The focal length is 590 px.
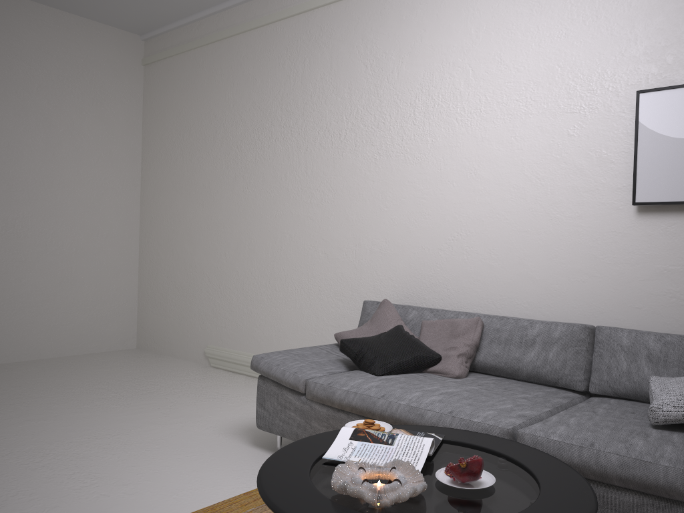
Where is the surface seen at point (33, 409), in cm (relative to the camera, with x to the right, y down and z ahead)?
(-213, 98, 380)

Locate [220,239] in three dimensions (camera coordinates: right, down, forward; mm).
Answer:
(-1292, -157, 5251)

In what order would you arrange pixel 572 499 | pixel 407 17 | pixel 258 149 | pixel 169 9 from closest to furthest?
pixel 572 499 → pixel 407 17 → pixel 258 149 → pixel 169 9

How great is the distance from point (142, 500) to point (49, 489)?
45 cm

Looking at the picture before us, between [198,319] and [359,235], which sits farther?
[198,319]

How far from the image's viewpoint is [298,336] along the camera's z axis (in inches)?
181

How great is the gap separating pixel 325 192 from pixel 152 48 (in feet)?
9.59

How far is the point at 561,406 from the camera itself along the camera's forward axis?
2636 mm

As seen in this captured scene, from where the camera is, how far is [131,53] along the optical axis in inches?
236

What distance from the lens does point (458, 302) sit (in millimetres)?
3692

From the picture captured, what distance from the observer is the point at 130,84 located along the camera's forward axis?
6.00 metres

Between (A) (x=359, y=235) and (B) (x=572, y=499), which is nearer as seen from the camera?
(B) (x=572, y=499)

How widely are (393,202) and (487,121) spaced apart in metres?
0.84

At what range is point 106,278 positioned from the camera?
19.3 ft

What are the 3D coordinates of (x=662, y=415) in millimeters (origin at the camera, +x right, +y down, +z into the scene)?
(1078, 573, 2146)

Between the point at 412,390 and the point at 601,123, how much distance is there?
174 centimetres

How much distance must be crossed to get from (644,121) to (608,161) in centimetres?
27

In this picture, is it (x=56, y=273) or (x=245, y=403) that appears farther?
(x=56, y=273)

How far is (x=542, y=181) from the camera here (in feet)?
11.0

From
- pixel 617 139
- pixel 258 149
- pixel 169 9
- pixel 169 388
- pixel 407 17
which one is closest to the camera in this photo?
pixel 617 139

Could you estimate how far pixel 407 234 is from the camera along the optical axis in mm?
3946

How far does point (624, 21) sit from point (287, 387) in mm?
2575

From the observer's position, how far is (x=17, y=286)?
5.25 meters
